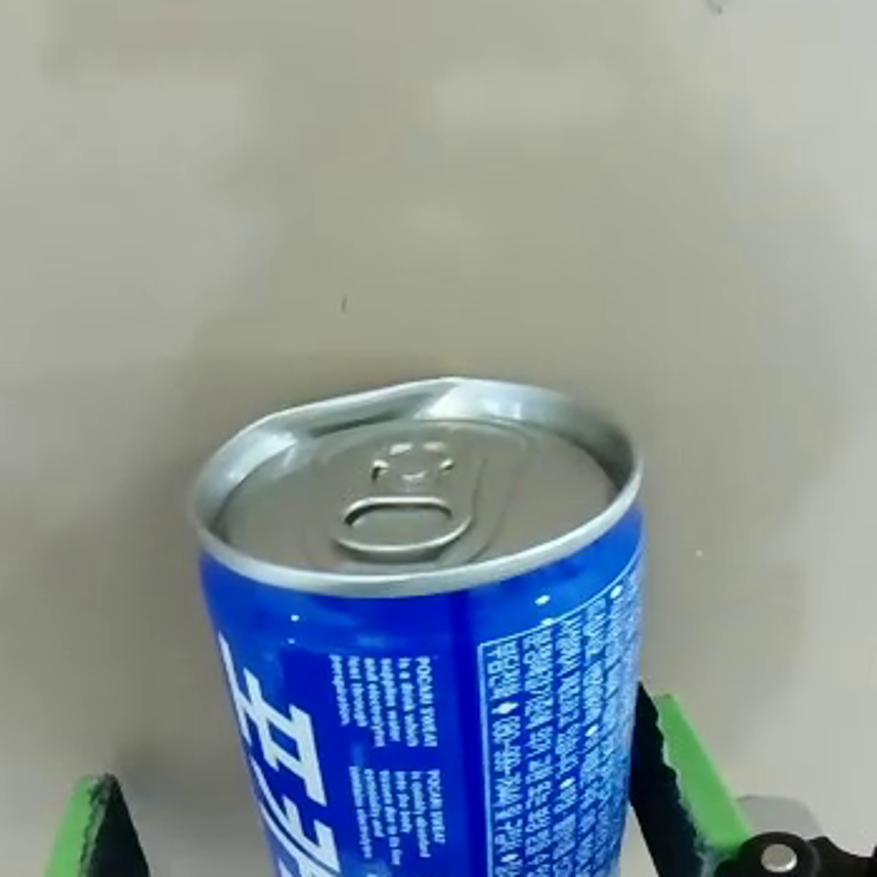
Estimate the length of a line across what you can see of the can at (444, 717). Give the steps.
True span ≈ 4.6 cm
Opposite edges: (239, 732), (633, 705)
Span in the image = sqrt((633 - 239)^2 + (732 - 705)^2) = 395 px
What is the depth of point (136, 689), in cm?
14.3
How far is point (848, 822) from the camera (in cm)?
17.5
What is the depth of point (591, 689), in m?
0.095
